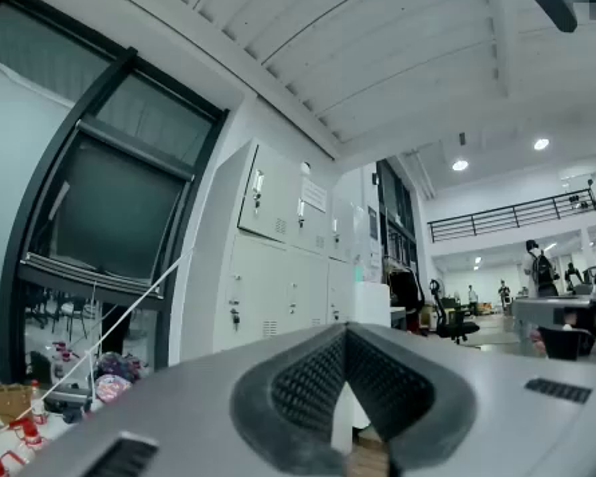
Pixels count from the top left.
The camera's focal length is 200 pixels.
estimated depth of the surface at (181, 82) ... 50.9 in
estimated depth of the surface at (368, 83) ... 55.2 in
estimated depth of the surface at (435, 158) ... 177.3 in
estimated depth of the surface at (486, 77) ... 36.9 in
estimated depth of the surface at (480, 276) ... 182.1 in
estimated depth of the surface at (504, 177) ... 165.0 in
